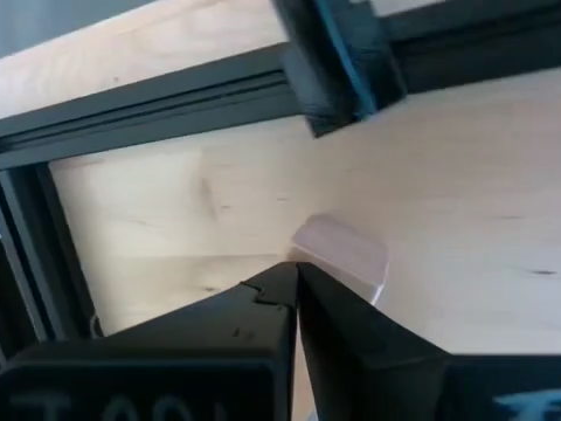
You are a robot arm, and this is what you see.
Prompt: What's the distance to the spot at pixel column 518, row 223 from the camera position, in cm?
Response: 11.7 cm

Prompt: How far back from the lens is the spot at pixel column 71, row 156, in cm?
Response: 14.3 cm

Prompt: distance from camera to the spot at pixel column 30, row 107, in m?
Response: 0.165 m

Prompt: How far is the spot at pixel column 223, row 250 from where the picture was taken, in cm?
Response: 15.3 cm

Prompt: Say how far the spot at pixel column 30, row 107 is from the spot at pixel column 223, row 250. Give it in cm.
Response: 11.0 cm

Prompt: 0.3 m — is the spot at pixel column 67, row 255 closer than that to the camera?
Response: yes

